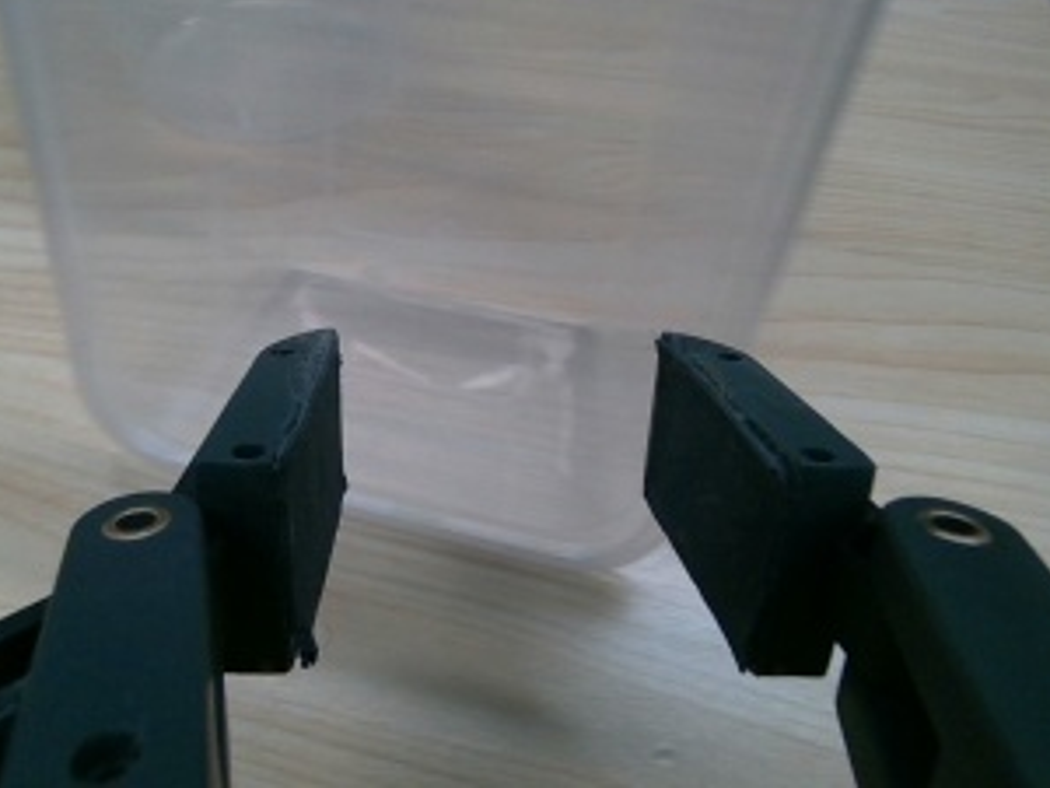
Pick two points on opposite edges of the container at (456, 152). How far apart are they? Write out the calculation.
True size ≈ 19.3 cm
Edge pixels: (54, 257), (778, 257)
Apparent size = 778 - 54 = 724 px
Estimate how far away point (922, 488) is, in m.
0.161
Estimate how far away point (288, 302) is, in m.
0.190
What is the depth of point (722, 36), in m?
0.276
